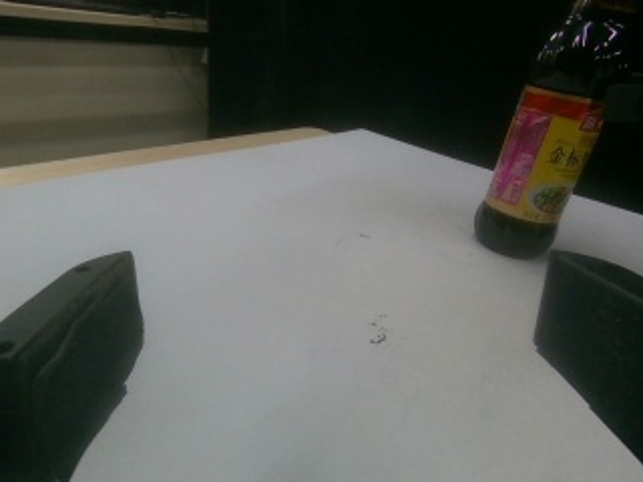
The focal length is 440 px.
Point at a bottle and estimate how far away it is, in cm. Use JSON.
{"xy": [581, 63], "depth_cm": 29.4}
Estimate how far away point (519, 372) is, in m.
0.239
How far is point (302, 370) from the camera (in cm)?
21.9
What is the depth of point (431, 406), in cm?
20.9
